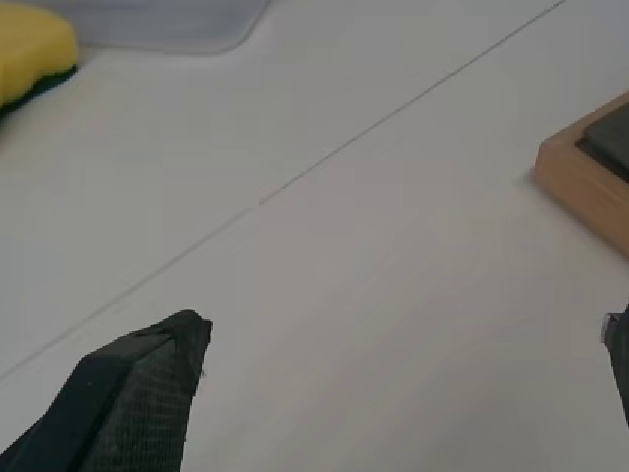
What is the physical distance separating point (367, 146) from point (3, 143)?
0.183 metres

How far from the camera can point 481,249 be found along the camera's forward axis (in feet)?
0.777

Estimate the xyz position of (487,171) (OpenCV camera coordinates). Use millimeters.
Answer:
(77, -29, 263)

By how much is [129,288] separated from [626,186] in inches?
7.84

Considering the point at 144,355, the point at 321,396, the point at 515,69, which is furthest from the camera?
the point at 515,69

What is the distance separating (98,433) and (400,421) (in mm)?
132

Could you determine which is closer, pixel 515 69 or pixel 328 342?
pixel 328 342

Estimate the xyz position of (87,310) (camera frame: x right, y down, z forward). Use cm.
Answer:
(-9.0, 3.0, 23.9)

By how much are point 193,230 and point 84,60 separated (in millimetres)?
148

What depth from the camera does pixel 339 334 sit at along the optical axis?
0.215 meters

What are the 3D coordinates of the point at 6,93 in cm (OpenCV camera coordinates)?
(-15.4, -7.1, 31.1)

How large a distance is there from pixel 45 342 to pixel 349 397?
123 mm

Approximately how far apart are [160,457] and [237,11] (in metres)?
0.305

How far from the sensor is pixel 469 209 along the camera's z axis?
25.1 centimetres

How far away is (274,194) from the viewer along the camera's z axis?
0.269 metres

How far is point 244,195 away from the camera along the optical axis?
0.270 meters

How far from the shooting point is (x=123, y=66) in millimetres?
339

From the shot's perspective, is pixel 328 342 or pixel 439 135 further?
pixel 439 135

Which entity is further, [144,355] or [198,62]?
[198,62]

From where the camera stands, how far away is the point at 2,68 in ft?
1.002

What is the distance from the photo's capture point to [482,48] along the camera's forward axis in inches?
12.46

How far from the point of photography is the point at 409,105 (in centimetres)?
29.5

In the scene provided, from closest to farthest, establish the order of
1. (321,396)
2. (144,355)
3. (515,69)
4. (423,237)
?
1. (144,355)
2. (321,396)
3. (423,237)
4. (515,69)
